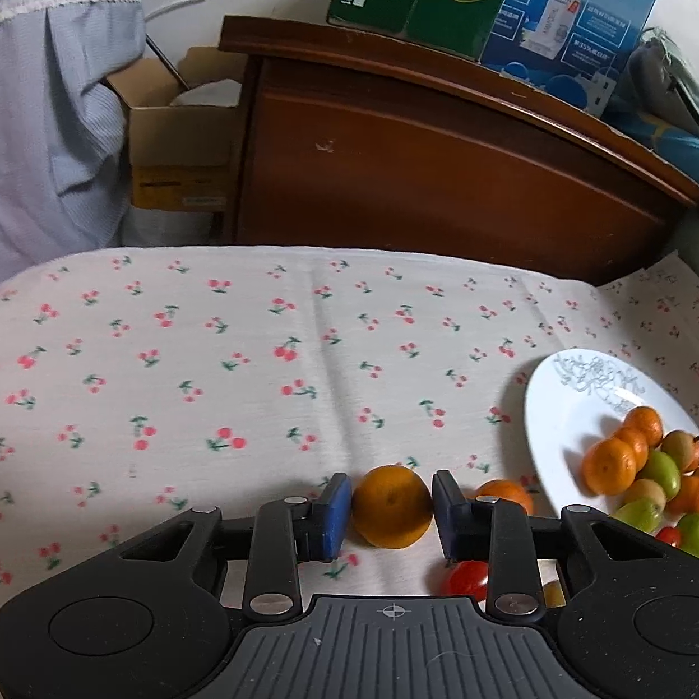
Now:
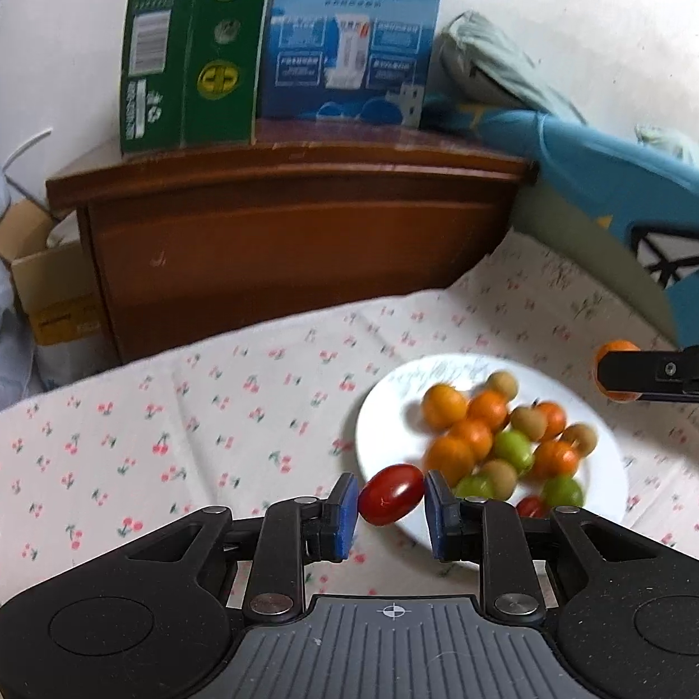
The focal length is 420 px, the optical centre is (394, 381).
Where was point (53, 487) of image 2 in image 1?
[126, 361]
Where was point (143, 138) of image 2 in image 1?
[361, 9]
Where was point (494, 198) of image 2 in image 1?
[664, 216]
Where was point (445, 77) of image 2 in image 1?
[631, 83]
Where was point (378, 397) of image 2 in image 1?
[544, 375]
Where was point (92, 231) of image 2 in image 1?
[258, 88]
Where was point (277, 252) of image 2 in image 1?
[455, 185]
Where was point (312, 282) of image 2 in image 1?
[476, 231]
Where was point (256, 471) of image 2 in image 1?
[404, 415]
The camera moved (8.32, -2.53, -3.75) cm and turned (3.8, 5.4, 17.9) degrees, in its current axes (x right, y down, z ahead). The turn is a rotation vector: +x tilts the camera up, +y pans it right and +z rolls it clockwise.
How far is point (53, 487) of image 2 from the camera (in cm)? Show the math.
Same point in image 1: (126, 361)
Lens distortion: too large to triangulate
Estimated depth ≈ 21.3 cm
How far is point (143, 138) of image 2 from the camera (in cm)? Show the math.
Same point in image 1: (361, 9)
Lens distortion: too large to triangulate
Estimated depth ≈ 25.0 cm
